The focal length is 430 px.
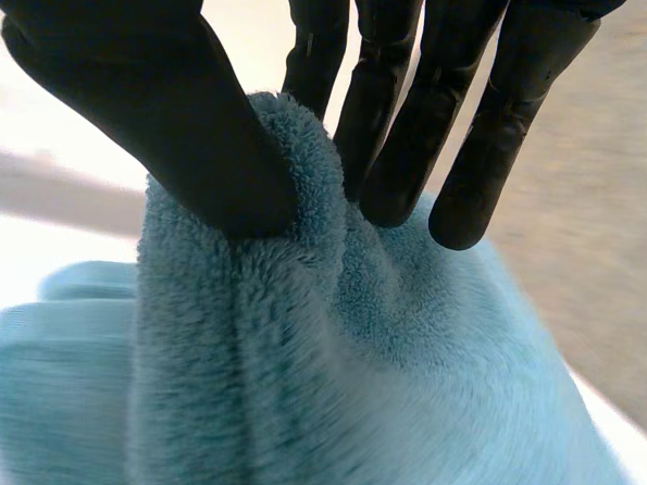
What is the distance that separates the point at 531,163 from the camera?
2.083ft

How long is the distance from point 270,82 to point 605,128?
49.5cm

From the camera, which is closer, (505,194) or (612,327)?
(612,327)

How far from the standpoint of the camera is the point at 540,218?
61.5 cm

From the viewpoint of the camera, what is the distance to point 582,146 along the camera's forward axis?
0.59 metres

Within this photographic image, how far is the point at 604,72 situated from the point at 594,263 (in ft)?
0.87

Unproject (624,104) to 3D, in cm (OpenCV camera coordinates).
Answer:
(39.8, -18.2, 55.7)

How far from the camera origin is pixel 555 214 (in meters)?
0.60

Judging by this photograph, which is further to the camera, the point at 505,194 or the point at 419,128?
the point at 505,194

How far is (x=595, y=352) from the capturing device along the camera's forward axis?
1.788 feet

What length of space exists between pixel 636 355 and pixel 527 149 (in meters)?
0.31

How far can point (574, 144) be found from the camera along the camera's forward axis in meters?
0.59

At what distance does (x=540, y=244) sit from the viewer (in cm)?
61.0

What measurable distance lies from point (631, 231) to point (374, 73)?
1.769 feet

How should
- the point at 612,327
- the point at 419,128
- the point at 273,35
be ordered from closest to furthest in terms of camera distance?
the point at 419,128
the point at 612,327
the point at 273,35

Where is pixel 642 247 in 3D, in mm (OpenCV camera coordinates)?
(394, 6, 524)

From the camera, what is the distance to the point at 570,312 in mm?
571

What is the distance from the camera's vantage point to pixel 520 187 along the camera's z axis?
2.103 feet

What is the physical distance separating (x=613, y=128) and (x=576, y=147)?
4.8 centimetres

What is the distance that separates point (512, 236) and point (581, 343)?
17.2 cm

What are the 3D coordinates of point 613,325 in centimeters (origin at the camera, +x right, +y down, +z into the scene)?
(36.5, 10.5, 53.5)

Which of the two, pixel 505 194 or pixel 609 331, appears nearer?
pixel 609 331

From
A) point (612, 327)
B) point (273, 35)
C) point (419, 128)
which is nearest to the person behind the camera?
point (419, 128)
